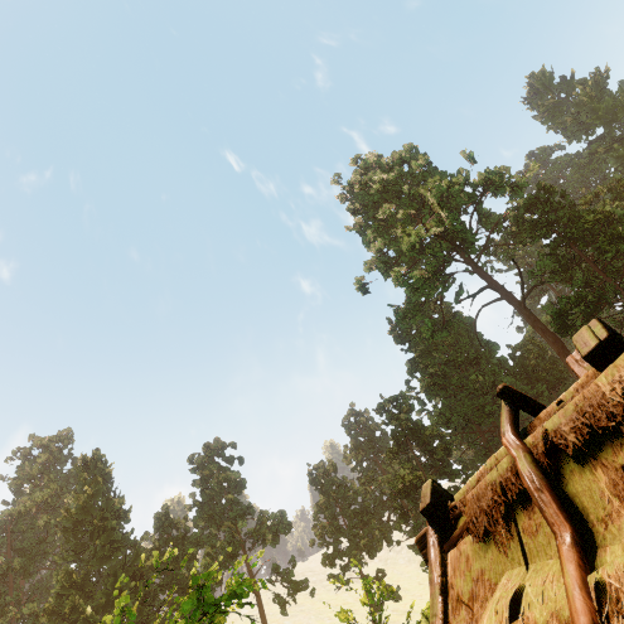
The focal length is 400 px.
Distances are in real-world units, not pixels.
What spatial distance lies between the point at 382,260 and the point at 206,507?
3415 centimetres

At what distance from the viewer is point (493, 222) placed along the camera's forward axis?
134 feet

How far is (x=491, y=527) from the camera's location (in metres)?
3.05

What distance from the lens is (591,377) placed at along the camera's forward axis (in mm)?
2872

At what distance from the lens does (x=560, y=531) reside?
2.25m

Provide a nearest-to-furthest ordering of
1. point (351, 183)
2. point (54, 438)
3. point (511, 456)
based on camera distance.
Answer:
point (511, 456)
point (351, 183)
point (54, 438)

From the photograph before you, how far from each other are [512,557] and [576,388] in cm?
131

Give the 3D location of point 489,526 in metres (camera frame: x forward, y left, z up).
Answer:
(3.06, -1.39, -1.66)

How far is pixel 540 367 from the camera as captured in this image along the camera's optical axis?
41892 mm

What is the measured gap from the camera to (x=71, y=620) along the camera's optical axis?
3520 centimetres

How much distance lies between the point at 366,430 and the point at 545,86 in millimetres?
68802

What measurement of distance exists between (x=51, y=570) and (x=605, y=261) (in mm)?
65554

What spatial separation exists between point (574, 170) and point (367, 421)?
54.8 metres

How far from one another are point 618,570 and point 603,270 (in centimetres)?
3566

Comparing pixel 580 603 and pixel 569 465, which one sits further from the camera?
pixel 569 465

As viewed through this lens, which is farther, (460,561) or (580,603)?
(460,561)

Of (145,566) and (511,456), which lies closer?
(511,456)

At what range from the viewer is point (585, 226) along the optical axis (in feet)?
93.1

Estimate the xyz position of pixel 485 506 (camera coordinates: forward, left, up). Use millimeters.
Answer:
(3125, -1385, -1534)

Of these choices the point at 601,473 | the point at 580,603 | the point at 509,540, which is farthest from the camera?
the point at 509,540

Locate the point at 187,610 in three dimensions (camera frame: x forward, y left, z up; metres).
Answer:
(13.11, 3.86, -9.38)

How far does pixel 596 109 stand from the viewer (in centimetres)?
6046

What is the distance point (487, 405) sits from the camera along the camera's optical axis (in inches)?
1598
